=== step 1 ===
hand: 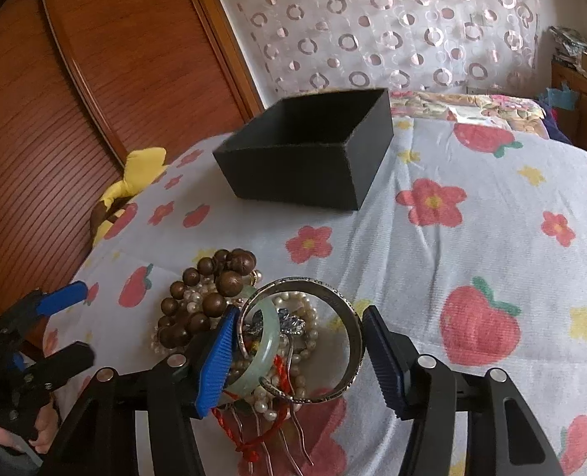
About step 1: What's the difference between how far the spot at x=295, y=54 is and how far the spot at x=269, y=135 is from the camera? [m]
Around 1.401m
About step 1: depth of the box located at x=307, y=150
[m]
Around 0.159m
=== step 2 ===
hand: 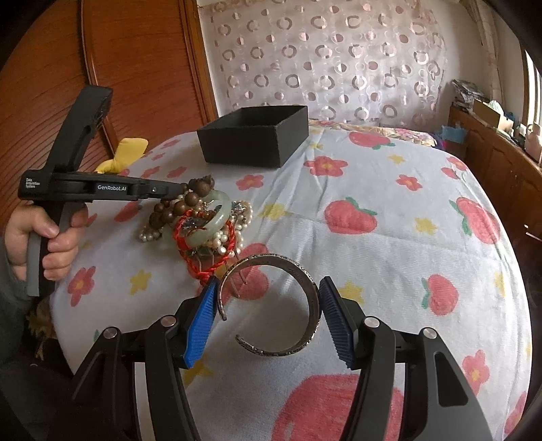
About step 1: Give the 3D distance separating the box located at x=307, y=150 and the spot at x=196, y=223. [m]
Around 0.144m
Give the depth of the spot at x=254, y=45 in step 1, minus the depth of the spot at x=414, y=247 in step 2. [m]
1.550m
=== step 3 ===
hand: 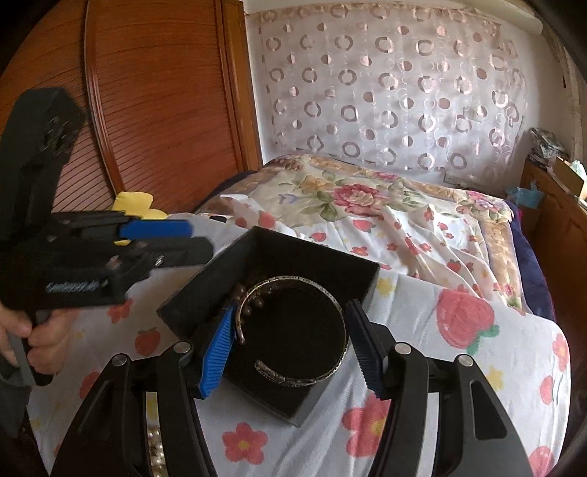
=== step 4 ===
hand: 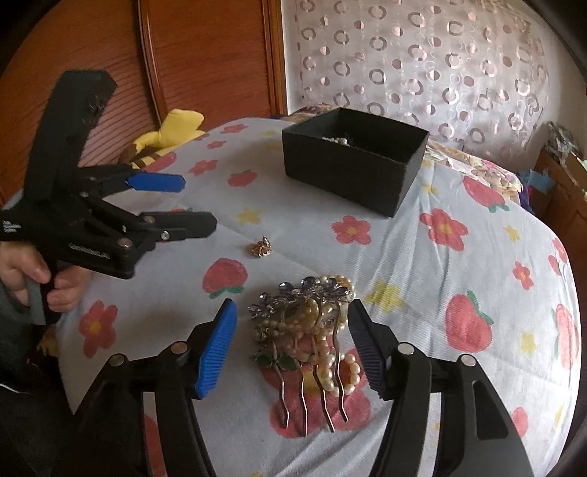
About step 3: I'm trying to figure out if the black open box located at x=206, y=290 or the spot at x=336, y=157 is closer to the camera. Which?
The black open box located at x=206, y=290
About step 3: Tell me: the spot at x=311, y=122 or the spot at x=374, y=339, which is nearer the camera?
The spot at x=374, y=339
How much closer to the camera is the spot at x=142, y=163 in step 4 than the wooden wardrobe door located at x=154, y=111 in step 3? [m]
0.132m
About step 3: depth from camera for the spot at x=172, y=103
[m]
Around 0.699m
